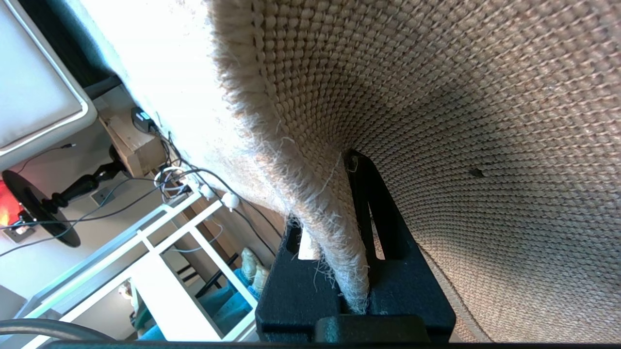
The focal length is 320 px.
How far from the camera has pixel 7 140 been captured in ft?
3.602

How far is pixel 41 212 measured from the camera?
1517 millimetres

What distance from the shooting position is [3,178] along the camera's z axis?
1.450 metres

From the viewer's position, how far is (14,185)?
4.858ft

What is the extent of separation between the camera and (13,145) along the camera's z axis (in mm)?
1113

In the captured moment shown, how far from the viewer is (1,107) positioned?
1.034m

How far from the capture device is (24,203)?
57.65 inches

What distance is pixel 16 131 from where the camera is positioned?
1.105 meters
